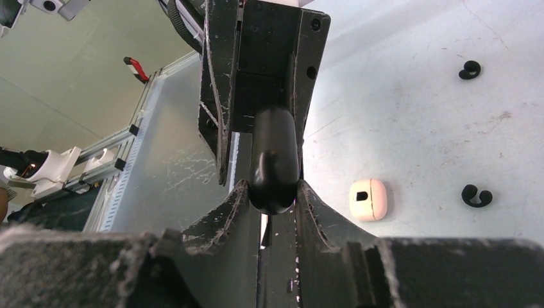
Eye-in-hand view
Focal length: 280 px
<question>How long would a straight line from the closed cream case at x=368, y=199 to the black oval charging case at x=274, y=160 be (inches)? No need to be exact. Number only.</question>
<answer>10</answer>
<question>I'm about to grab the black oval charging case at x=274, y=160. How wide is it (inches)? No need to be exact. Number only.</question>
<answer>1</answer>
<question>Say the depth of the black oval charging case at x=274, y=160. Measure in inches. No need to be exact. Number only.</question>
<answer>5</answer>
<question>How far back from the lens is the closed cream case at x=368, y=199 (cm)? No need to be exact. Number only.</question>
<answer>33</answer>
